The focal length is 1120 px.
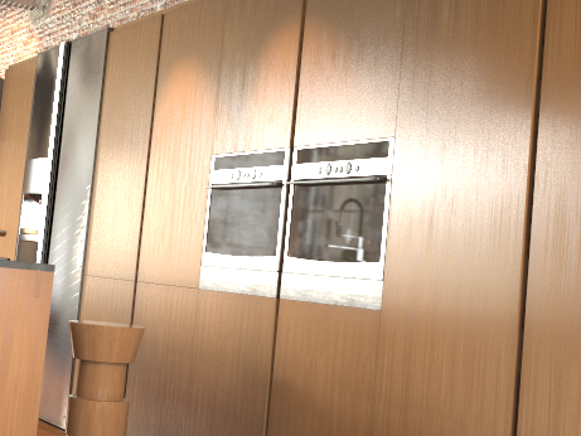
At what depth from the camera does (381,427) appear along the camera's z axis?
197 inches

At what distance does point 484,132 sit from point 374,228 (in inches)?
31.7

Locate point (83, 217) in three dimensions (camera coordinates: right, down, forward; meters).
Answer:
(-1.52, -0.01, 8.17)

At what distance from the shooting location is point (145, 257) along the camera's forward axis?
7243 mm

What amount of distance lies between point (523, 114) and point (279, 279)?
1896mm

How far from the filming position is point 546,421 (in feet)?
13.8

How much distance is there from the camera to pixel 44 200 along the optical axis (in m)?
8.85

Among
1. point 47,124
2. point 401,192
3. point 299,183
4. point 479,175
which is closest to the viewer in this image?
point 479,175

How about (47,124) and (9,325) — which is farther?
(47,124)

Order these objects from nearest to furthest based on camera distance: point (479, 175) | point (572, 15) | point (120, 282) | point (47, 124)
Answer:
point (572, 15) < point (479, 175) < point (120, 282) < point (47, 124)

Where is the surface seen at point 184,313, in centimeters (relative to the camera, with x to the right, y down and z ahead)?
(-64, 57, 670)

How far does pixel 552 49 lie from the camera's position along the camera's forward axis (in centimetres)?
437

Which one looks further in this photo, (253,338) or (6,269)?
(253,338)

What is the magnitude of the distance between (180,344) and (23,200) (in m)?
3.19

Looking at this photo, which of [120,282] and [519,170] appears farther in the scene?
[120,282]

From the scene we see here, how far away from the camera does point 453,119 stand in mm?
4818

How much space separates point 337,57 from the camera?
5.62 meters

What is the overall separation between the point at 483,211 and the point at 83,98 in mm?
4591

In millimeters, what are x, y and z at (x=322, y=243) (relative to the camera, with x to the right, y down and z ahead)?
(155, 127, 5562)

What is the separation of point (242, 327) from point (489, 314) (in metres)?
1.93

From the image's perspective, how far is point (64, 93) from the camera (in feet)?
28.9

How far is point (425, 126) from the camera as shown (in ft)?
16.3

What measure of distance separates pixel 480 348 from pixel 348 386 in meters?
0.91
